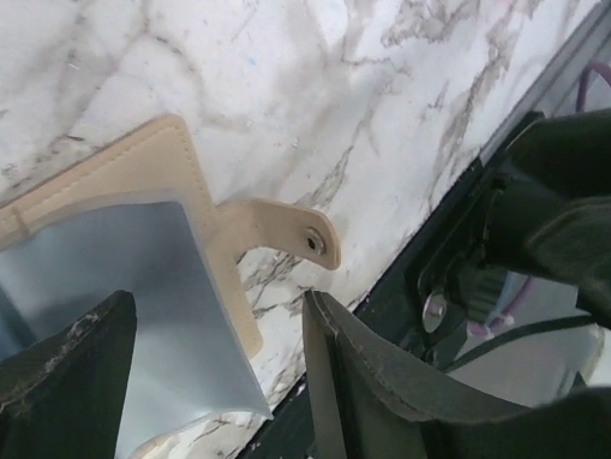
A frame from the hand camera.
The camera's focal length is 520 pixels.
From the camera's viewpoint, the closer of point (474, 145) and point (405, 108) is point (405, 108).
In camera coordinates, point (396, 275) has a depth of 30.9 centimetres.
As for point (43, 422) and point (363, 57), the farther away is point (363, 57).
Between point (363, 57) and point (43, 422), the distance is 20.9 centimetres.
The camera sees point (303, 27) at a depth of 20.7 centimetres.
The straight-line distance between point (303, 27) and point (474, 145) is 18.7 centimetres.
